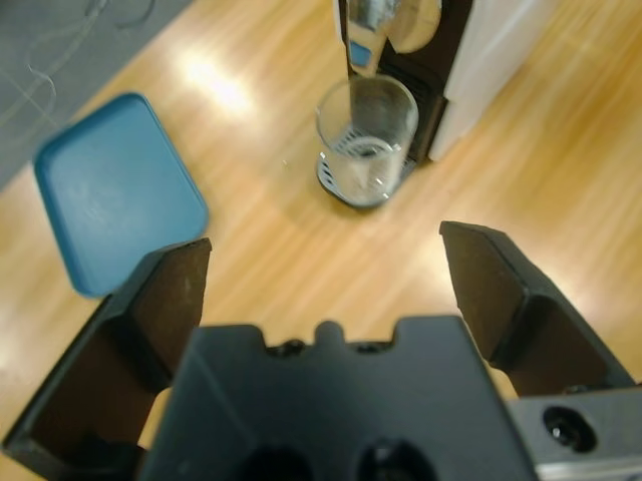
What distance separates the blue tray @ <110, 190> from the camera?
36 cm
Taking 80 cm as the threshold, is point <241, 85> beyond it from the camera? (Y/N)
N
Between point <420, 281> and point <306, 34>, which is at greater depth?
point <306, 34>
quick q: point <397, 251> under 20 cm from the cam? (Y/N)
N
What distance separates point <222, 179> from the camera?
34 cm
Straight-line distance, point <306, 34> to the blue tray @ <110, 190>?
31 cm
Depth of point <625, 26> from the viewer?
33 cm
